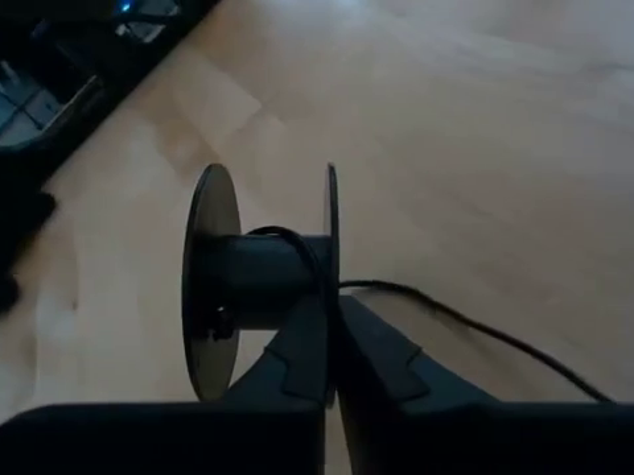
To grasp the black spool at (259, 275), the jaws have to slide left.
